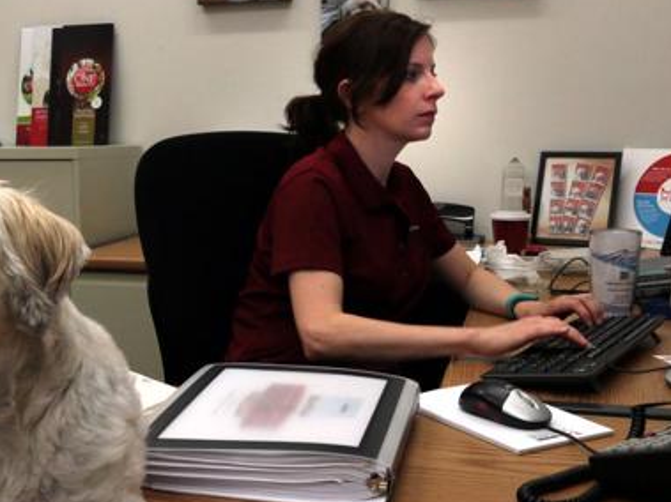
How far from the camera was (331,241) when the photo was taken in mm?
1586

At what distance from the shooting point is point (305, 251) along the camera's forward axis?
1560 mm

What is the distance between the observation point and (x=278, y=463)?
84cm

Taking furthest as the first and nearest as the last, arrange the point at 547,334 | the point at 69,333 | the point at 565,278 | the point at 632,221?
the point at 632,221 → the point at 565,278 → the point at 547,334 → the point at 69,333

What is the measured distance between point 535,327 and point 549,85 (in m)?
1.62

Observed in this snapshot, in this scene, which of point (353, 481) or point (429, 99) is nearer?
point (353, 481)

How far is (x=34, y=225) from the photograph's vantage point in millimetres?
739

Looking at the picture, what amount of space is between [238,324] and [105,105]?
1600 millimetres

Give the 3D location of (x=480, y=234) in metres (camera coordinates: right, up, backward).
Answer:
(0.47, 0.05, -2.91)

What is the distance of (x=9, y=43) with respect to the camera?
10.2 ft

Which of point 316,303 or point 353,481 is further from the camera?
point 316,303

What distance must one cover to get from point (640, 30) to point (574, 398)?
6.14ft

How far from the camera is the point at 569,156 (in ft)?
9.20

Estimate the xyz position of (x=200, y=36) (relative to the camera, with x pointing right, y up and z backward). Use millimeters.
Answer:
(-474, 749, -2984)

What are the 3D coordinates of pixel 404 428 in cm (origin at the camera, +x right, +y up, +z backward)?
(8, -20, -94)

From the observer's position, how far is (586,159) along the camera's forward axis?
279 centimetres

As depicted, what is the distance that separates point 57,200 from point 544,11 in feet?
5.35

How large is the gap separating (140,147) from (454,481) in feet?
7.79

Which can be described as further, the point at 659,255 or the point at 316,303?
the point at 659,255

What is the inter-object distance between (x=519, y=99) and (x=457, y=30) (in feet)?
0.97

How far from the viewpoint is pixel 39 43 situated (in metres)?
3.06

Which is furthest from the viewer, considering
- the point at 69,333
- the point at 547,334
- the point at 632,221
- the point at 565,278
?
the point at 632,221

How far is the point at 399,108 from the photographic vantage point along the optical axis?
173 centimetres
